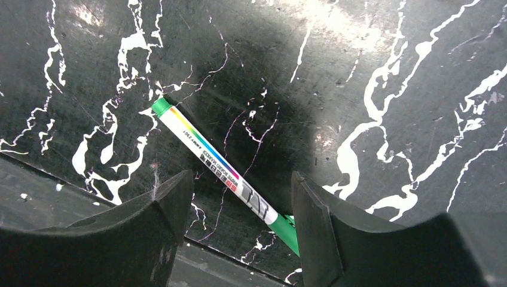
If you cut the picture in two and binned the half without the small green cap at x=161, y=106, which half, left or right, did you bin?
right
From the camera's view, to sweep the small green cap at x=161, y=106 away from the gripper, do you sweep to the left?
yes
